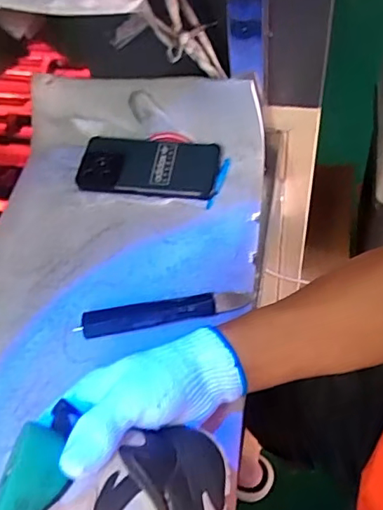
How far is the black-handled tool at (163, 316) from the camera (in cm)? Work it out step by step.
Edges: (77, 327), (253, 297)
Physical size across the line of sight: about 18.0 cm
Size in pixels = sqrt((253 - 77)^2 + (327 - 297)^2) = 179 px
Focal length: about 510 px
Distance = focal length * physical size / size in pixels = 510 * 18.0 / 179 = 51.3 cm
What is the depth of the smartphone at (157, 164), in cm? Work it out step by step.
Edges: (80, 163), (221, 172)
Physical size across the line of sight: about 17.0 cm
Size in pixels = sqrt((221 - 80)^2 + (172 - 163)^2) = 141 px
Distance = focal length * physical size / size in pixels = 510 * 17.0 / 141 = 61.5 cm
